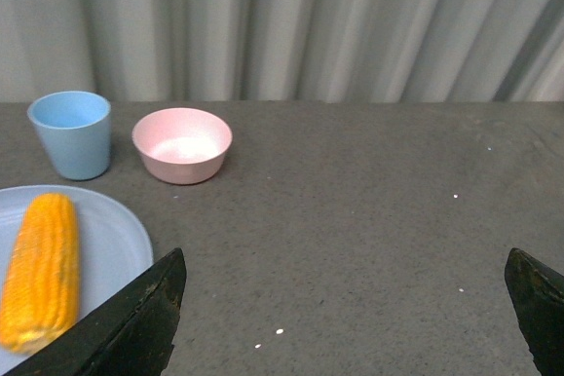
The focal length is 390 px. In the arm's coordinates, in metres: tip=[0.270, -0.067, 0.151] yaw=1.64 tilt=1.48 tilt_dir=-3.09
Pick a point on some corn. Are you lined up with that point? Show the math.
Corn: at (38, 310)
Going straight down, the gripper lands: below the image
Offset right in the image ≈ -0.173 m
Offset up in the image ≈ 0.099 m
Image right, in the arm's axes = (cos(yaw), sin(yaw)) = (cos(1.64), sin(1.64)) = (-0.069, 0.998)
Image up, in the arm's axes = (-sin(yaw), cos(yaw)) = (-0.998, -0.069)
Move = offset right × image right + offset up × image up = -0.173 × (-0.069, 0.998) + 0.099 × (-0.998, -0.069) = (-0.087, -0.179) m
New position = tip + move = (0.270, -0.067) + (-0.087, -0.179) = (0.183, -0.246) m
Length of the move = √((-0.087)² + (-0.179)²) = 0.199 m
Lined up (within 0.02 m)? 0.199 ≥ 0.02, so no
